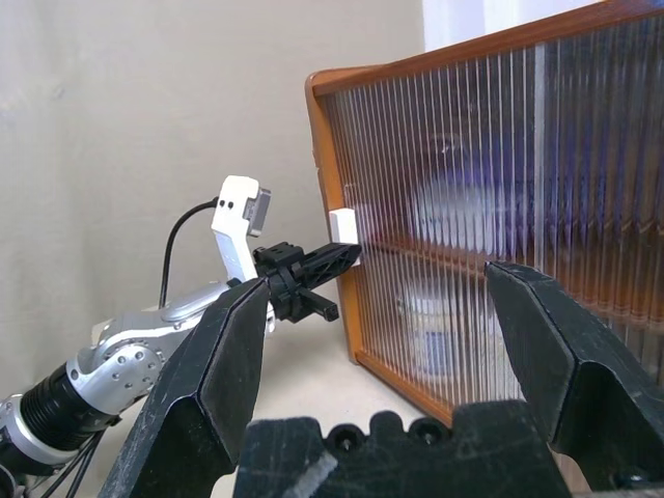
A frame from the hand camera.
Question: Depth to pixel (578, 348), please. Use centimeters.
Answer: Depth: 6.8 centimeters.

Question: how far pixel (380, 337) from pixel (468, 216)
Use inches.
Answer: My estimate is 6.6 inches.

